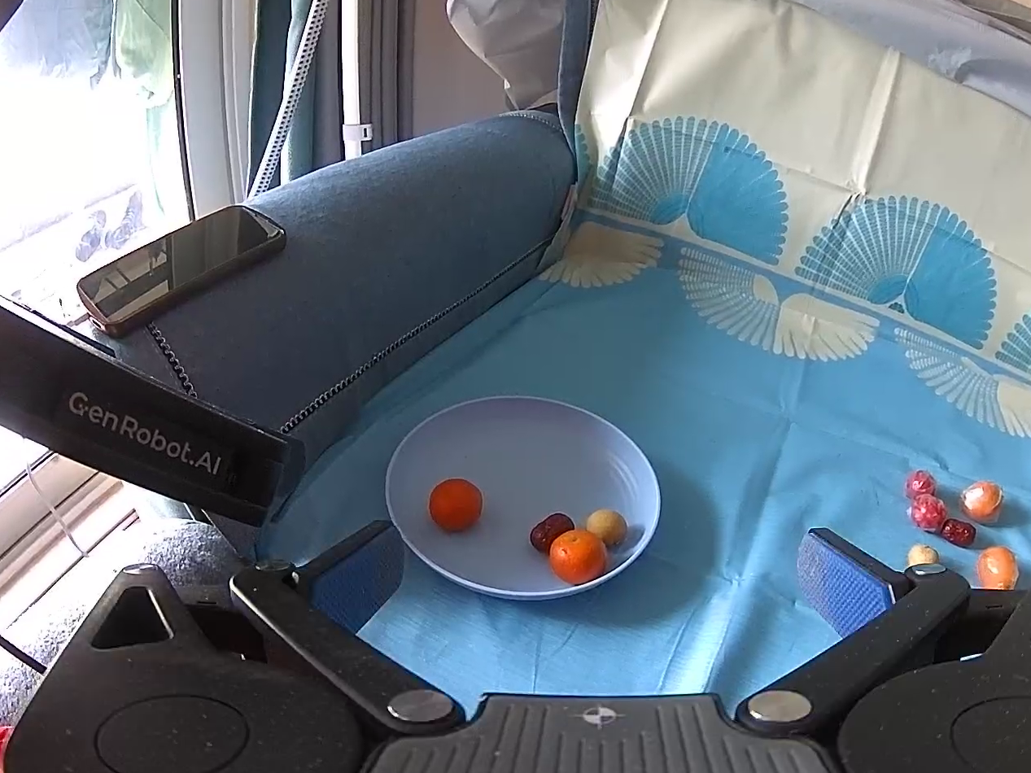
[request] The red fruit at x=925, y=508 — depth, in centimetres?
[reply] 46.5 cm
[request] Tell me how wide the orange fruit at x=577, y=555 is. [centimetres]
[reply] 3.8 cm
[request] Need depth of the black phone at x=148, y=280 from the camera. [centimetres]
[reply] 33.1 cm
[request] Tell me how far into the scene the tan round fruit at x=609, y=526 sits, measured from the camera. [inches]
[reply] 16.5 in
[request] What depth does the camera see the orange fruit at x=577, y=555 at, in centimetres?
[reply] 38.3 cm
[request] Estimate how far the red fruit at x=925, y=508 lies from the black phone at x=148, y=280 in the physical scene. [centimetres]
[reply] 63.2 cm
